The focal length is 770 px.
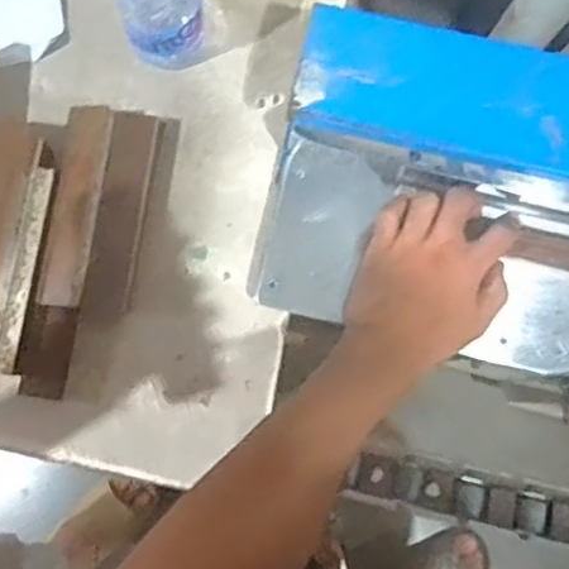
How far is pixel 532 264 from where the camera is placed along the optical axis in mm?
646

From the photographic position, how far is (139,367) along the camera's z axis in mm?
656

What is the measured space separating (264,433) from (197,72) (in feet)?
1.16

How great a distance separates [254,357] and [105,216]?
174mm

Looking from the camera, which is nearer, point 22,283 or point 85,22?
point 22,283

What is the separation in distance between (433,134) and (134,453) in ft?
1.17

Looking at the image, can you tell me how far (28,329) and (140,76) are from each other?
250 mm

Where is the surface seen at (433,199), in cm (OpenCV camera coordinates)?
(11.5, -6.7, 59.9)

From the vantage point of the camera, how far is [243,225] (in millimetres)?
680

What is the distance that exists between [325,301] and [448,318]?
105mm

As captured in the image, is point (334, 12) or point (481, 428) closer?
point (334, 12)

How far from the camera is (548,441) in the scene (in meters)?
1.62

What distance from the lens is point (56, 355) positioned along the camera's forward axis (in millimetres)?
644

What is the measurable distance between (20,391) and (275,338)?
0.714ft

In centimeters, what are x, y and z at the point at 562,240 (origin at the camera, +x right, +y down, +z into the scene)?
(22.7, -3.7, 64.1)

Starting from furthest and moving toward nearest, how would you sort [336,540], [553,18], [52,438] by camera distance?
[336,540]
[553,18]
[52,438]

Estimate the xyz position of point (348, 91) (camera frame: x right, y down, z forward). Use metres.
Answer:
(0.049, -0.147, 0.575)

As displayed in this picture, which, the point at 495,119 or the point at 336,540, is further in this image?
the point at 336,540

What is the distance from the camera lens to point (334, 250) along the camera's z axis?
657 mm

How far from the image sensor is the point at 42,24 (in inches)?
27.52

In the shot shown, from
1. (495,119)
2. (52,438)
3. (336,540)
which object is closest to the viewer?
(495,119)

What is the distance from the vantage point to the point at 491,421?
5.233ft

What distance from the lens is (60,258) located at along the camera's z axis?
0.64 meters
